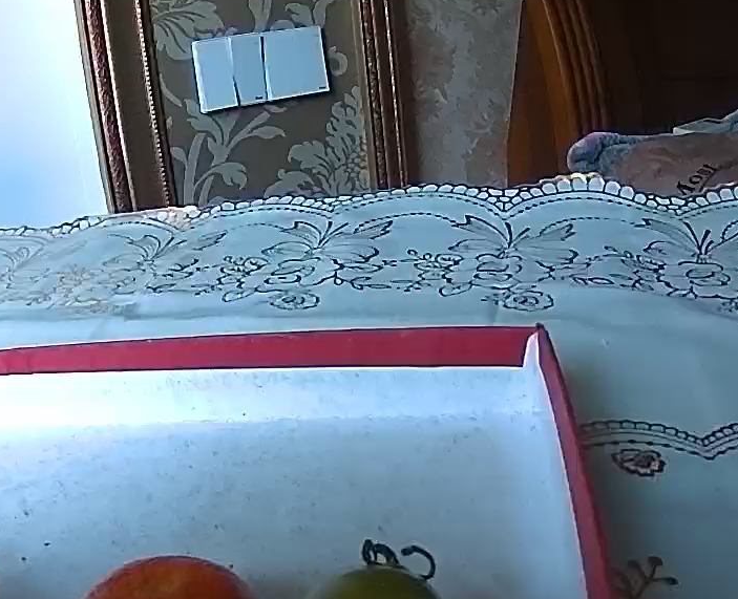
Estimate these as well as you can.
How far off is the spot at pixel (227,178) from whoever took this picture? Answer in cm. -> about 94.9 centimetres
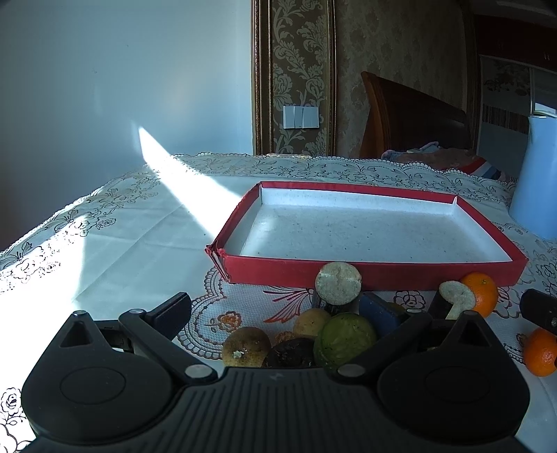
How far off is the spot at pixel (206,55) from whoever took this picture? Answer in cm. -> about 72.2 centimetres
